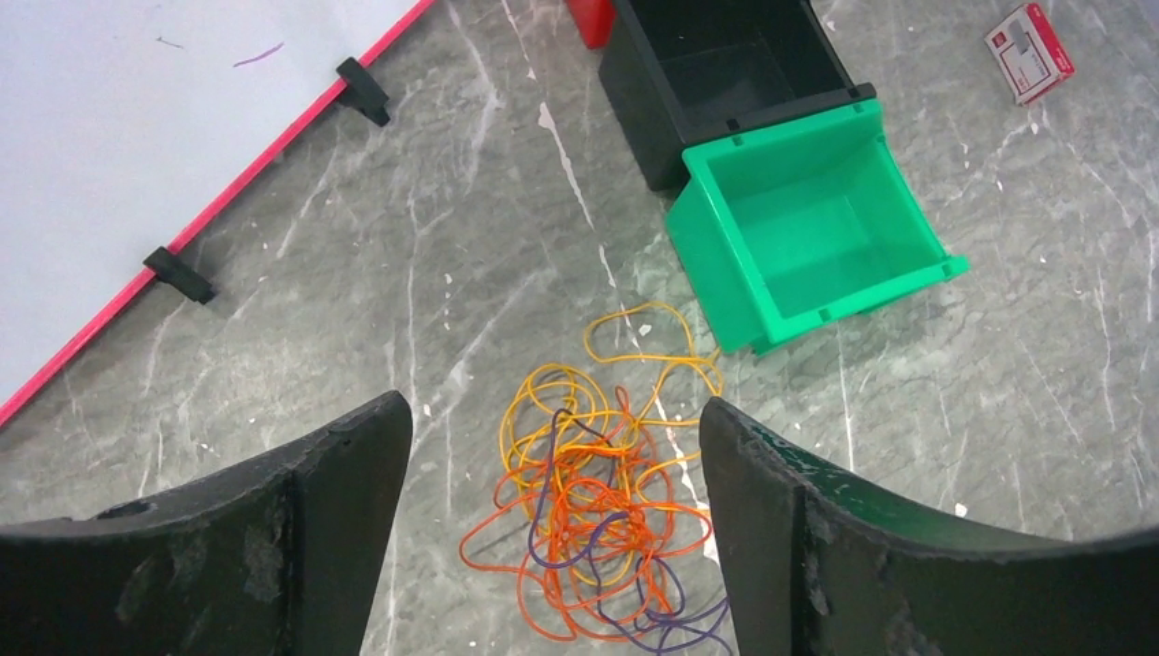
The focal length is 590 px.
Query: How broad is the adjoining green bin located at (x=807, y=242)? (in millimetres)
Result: About 164 millimetres.
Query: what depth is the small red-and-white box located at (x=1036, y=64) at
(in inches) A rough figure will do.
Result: About 19 inches.
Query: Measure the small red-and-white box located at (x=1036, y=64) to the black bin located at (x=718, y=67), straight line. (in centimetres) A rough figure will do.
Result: About 27 centimetres.
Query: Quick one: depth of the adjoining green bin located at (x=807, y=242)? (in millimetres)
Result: About 421 millimetres.
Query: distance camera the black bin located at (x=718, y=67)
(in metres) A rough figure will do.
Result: About 0.45 metres.
